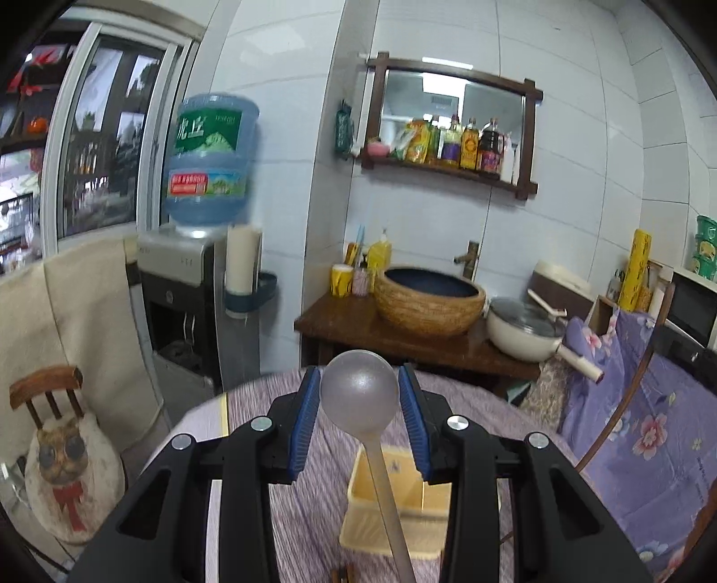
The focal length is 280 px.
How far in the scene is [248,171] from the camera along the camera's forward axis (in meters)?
0.716

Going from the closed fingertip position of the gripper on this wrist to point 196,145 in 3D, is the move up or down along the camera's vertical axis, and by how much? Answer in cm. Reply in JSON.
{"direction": "up", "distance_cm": 43.8}

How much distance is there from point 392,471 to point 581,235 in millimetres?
1265

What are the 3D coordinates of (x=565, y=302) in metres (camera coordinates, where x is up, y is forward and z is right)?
(-0.005, 0.792, 0.746)

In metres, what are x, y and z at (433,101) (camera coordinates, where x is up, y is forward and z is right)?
(0.840, 0.897, 0.311)

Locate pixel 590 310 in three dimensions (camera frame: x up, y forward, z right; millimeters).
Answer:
(-33, 800, 912)

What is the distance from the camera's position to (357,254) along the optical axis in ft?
3.683

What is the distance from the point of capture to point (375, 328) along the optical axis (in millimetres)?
842

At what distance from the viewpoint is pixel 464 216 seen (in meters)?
1.036

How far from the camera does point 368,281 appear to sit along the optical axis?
107.1 centimetres

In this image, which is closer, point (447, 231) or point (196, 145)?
point (196, 145)

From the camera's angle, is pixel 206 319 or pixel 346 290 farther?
pixel 346 290

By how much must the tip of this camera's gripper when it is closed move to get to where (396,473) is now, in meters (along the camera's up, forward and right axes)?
(-0.148, 0.119, 0.040)

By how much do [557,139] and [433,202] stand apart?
68.1 centimetres

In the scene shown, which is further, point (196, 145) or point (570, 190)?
point (570, 190)

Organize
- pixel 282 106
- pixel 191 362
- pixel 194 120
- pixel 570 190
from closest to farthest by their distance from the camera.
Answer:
pixel 194 120
pixel 282 106
pixel 191 362
pixel 570 190

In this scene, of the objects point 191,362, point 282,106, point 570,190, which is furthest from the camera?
point 570,190

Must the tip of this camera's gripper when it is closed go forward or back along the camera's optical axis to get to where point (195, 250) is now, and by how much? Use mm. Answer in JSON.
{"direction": "forward", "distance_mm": 441}

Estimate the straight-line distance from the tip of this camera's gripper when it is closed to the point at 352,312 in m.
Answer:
0.806

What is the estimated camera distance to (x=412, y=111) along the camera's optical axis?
93.8 centimetres

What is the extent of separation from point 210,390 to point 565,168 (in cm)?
159.7

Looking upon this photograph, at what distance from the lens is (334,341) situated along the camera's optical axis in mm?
810

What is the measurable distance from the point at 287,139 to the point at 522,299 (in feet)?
3.683

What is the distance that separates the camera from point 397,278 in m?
1.001

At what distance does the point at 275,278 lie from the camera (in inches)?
31.52

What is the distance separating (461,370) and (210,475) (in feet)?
2.826
